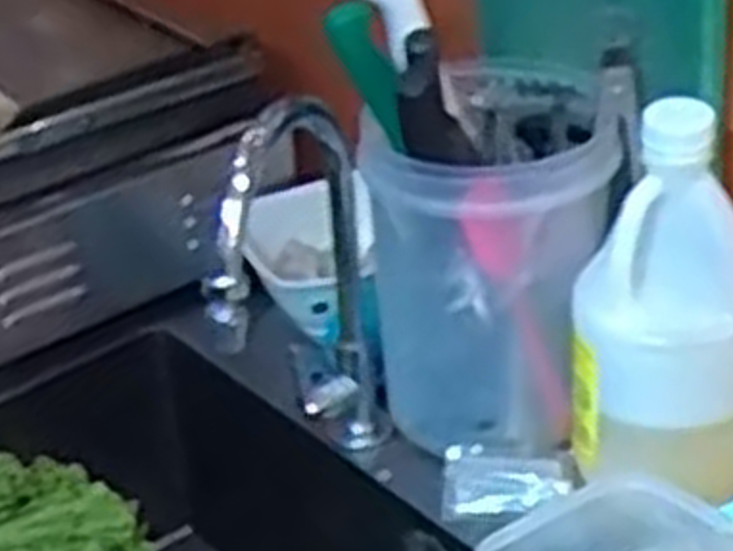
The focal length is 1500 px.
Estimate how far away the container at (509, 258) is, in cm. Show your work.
Edges: (491, 59), (491, 445)
True span: about 25.4 cm
Span in pixels = 445 - 59 = 386 px
Depth = focal length * true span / span in pixels = 1500 * 25.4 / 386 = 98.7 cm
